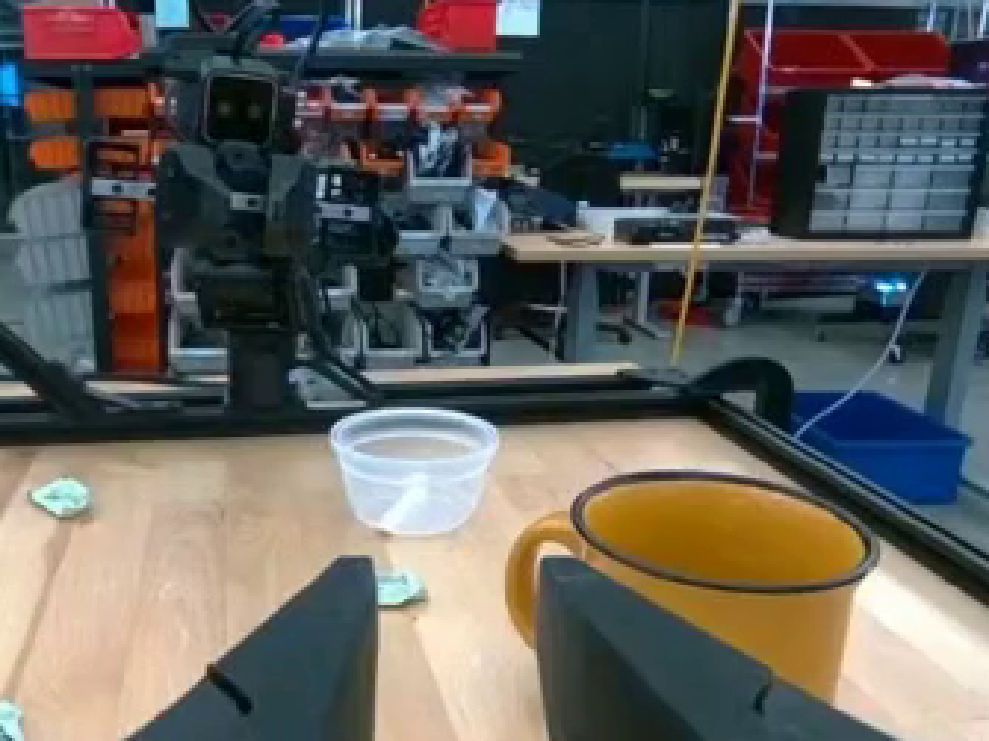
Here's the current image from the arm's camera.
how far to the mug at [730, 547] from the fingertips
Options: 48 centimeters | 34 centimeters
34 centimeters

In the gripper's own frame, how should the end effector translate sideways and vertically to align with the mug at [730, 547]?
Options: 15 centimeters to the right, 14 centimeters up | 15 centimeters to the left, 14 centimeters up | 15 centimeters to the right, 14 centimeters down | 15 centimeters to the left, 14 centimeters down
15 centimeters to the right, 14 centimeters down

